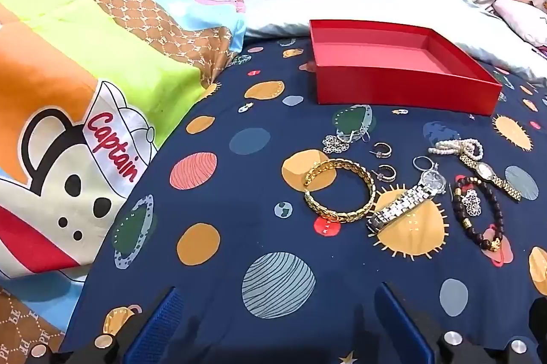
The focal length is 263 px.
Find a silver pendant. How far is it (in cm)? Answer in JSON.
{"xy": [334, 142], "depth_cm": 23.4}
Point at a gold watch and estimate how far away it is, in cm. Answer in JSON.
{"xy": [489, 175], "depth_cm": 18.7}
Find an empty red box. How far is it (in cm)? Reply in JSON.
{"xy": [404, 91], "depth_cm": 24.3}
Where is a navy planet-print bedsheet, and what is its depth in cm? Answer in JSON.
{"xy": [233, 258], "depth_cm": 17.7}
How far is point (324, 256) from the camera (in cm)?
17.0
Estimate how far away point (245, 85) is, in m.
0.33
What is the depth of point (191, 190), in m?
0.22
